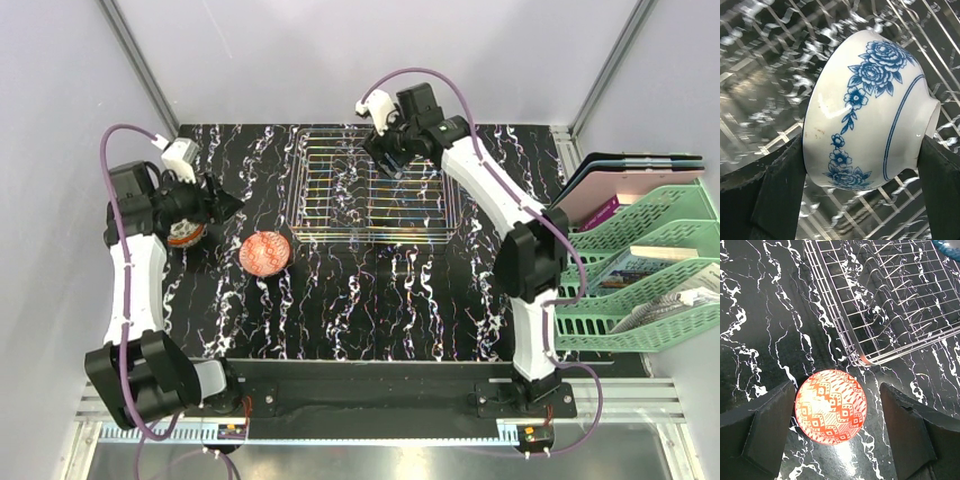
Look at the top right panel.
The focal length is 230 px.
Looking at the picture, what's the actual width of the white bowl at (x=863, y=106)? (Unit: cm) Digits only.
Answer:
6.8
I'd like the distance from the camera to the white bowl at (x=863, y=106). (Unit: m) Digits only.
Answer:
0.117
